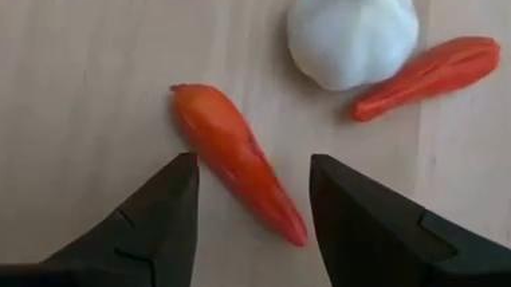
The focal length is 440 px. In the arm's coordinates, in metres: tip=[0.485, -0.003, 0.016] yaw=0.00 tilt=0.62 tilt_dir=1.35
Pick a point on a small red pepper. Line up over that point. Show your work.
Small red pepper: at (238, 162)
Going straight down, the gripper lands at: (246, 174)
Error right in the picture ≈ -0.002 m
Error up in the picture ≈ 0.003 m
Picture right, in the arm's axes = (cos(yaw), sin(yaw)) = (cos(0.00), sin(0.00)) = (1.000, 0.000)
Picture up, in the arm's axes = (-sin(yaw), cos(yaw)) = (0.000, 1.000)
Move = error right * picture right + error up * picture up = -0.002 * (1.000, 0.000) + 0.003 * (0.000, 1.000) = (-0.002, 0.003) m
New position = tip + move = (0.485, -0.003) + (-0.002, 0.003) = (0.483, 0.000) m
Distance to move = sqrt((-0.002)^2 + 0.003^2) = 0.004 m
Lined up before the move (within 0.02 m)? 0.004 < 0.02, so yes
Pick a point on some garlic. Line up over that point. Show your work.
Garlic: at (354, 31)
Going straight down, the gripper lands at: (246, 174)
Error right in the picture ≈ 0.025 m
Error up in the picture ≈ 0.036 m
Picture right, in the arm's axes = (cos(yaw), sin(yaw)) = (cos(0.00), sin(0.00)) = (1.000, 0.000)
Picture up, in the arm's axes = (-sin(yaw), cos(yaw)) = (0.000, 1.000)
Move = error right * picture right + error up * picture up = 0.025 * (1.000, 0.000) + 0.036 * (0.000, 1.000) = (0.025, 0.036) m
New position = tip + move = (0.485, -0.003) + (0.025, 0.036) = (0.510, 0.033) m
Distance to move = sqrt(0.025^2 + 0.036^2) = 0.044 m
Lined up before the move (within 0.02 m)? 0.044 >= 0.02, so no
